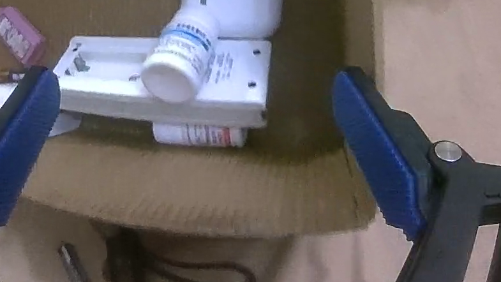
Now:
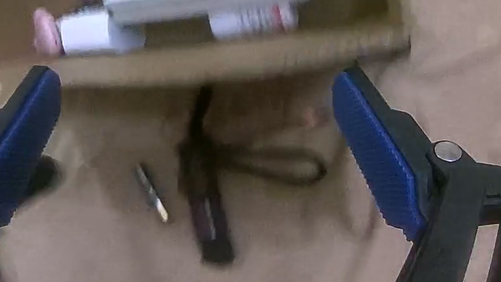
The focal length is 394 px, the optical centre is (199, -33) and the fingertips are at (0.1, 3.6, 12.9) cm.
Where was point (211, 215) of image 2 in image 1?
out of view
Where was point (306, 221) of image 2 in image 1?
out of view
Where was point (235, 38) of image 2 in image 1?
[176, 145]
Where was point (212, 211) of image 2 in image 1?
out of view
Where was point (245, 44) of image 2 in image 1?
[185, 160]
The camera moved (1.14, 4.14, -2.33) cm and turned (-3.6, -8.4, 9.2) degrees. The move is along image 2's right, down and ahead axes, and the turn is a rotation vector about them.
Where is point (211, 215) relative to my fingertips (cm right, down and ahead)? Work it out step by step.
Same point in image 1: out of view, so can't triangulate
Depth by eye ≈ 18.9 cm
Right of the camera ≈ 0.7 cm
Down from the camera ≈ 13.9 cm
From the fingertips = (right, down, depth) - fingertips = (0.7, 13.9, 18.9) - (0.1, 3.6, 12.9) = (0.6, 10.3, 6.0) cm
Is that point where the fingertips would close? no
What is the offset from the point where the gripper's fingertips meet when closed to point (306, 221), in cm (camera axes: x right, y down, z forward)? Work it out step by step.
Same point in image 1: out of view, so can't triangulate
Depth by eye ≈ 17.6 cm
Right of the camera ≈ 5.9 cm
Down from the camera ≈ 13.8 cm
From the fingertips = (right, down, depth) - fingertips = (5.9, 13.8, 17.6) - (0.1, 3.6, 12.9) = (5.8, 10.2, 4.7) cm
Is that point where the fingertips would close? no
